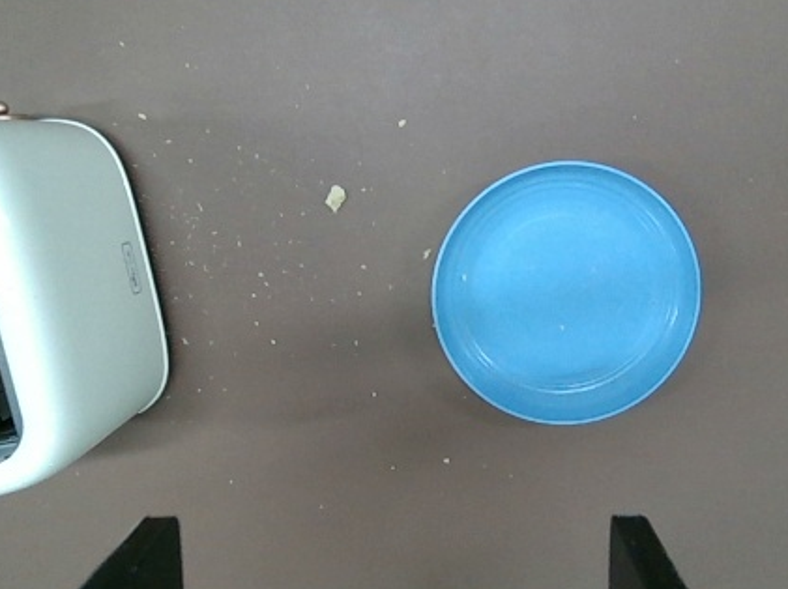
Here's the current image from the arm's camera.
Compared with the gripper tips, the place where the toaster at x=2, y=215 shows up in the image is higher.
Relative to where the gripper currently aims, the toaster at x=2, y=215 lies 23.3 centimetres to the left and 6.4 centimetres up.
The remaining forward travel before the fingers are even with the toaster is 23.8 centimetres.
